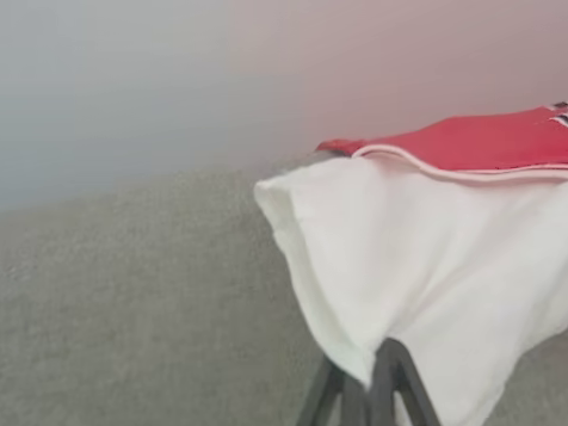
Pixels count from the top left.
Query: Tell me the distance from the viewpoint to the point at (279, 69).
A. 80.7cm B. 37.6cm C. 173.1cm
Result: B
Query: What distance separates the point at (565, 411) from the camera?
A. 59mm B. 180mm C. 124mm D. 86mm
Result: B
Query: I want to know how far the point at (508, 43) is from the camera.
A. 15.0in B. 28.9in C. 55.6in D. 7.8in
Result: A
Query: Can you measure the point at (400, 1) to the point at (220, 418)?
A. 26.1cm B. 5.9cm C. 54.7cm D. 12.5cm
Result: A
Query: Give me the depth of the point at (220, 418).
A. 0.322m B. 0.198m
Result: B
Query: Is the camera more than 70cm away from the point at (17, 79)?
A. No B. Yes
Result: A
